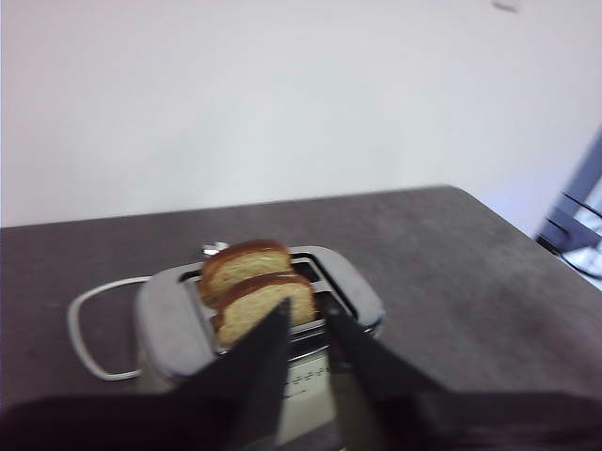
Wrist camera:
Prompt: The bread at [251, 298] is on the left or the right of the end effector?
Response: left

Prompt: Along the approach vector, what's the offset from the TCP to the bread at [251, 298]? [millimetres]
Response: 207 mm

